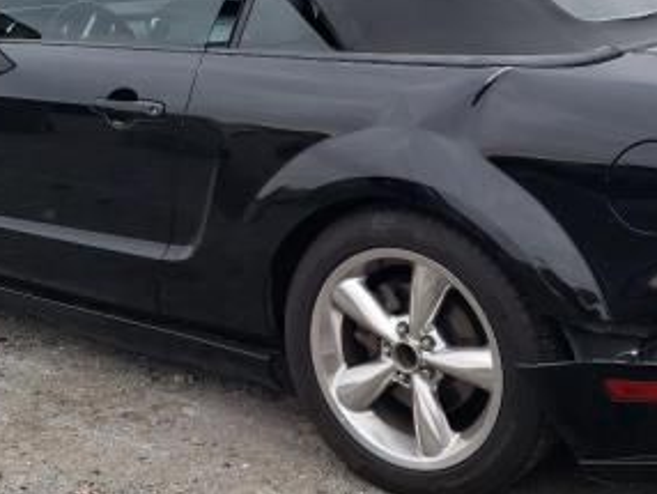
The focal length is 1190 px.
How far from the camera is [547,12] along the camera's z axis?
307 centimetres

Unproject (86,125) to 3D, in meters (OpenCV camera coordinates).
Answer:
(-0.70, -0.36, 3.50)

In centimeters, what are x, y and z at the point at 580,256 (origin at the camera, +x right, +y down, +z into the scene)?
(56, 2, 263)

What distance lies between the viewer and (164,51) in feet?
11.3

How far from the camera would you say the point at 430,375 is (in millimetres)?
2965

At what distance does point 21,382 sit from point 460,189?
1.77 m

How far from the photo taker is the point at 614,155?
2581 mm

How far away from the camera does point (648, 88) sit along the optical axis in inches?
104

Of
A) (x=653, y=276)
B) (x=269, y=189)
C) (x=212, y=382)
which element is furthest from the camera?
(x=212, y=382)

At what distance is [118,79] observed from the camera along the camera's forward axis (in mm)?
3449

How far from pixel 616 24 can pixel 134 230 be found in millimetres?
1473

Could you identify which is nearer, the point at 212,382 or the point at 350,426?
the point at 350,426

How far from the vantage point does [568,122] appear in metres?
2.66

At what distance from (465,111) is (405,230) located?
0.32 metres

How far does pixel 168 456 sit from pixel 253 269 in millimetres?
596

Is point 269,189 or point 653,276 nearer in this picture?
point 653,276

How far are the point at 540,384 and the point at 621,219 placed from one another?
43cm

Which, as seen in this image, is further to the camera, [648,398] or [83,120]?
[83,120]

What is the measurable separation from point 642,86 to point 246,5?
1200mm

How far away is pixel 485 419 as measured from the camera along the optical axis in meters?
2.88

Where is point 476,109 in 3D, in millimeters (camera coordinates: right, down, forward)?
(350, -325, 2798)

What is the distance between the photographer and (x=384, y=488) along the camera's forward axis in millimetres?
3123

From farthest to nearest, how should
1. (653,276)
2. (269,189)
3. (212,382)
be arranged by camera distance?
(212,382)
(269,189)
(653,276)
